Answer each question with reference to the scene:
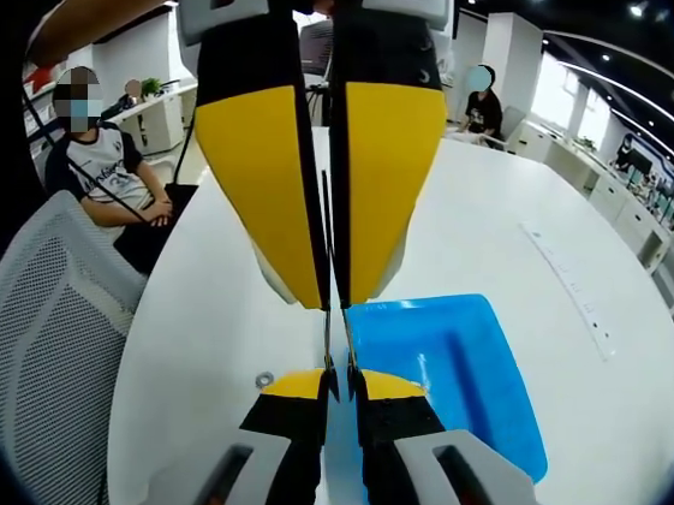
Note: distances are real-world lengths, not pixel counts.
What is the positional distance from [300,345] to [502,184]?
569mm

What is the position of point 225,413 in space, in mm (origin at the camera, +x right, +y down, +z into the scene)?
(-88, 124, 155)

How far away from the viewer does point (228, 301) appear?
0.234 m

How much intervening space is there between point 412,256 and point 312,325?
0.486ft

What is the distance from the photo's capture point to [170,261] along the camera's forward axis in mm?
265

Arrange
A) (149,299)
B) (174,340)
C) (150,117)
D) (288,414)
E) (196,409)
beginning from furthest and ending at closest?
1. (150,117)
2. (149,299)
3. (174,340)
4. (196,409)
5. (288,414)

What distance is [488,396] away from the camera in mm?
156

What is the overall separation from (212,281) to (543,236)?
53.1 cm

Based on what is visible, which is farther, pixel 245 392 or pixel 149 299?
pixel 149 299

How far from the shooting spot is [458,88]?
3175mm

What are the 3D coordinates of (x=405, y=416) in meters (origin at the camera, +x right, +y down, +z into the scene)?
(0.022, 0.053, 0.067)

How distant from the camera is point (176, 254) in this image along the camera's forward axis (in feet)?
0.901

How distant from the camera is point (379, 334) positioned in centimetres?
20.1

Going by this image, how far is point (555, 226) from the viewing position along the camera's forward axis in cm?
38.8

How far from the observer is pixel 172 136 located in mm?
2509

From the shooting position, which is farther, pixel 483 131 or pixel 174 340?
pixel 483 131

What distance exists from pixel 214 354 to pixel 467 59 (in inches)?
185.29
